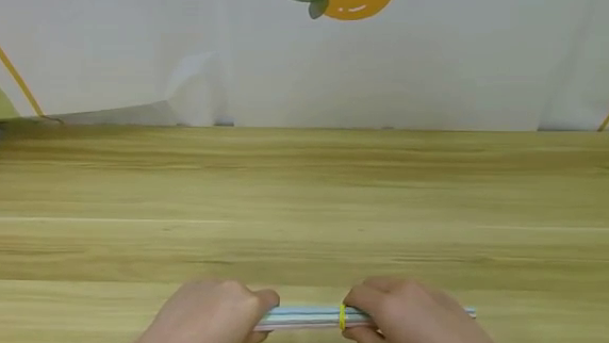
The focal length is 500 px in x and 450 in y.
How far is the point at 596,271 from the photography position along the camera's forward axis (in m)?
0.583

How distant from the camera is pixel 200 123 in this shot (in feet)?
2.368

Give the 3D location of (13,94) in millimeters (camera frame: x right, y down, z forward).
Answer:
(-357, -105, 594)

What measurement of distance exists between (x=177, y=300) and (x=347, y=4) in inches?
14.45

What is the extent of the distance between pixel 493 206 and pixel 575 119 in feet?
0.729

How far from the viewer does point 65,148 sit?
0.675 metres

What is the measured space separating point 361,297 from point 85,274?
0.328 m

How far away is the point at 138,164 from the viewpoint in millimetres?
667

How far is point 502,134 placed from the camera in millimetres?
748

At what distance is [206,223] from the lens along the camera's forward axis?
617mm

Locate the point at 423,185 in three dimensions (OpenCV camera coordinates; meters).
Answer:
(0.155, 0.019, 0.669)

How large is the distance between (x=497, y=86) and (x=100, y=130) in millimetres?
555

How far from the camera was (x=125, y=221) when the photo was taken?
612 millimetres

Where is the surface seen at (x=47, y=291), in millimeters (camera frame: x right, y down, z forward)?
(-283, 146, 552)

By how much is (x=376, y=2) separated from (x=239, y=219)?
12.71 inches

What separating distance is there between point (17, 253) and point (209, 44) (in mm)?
359

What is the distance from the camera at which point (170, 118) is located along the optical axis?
0.692m

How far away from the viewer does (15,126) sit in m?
0.697
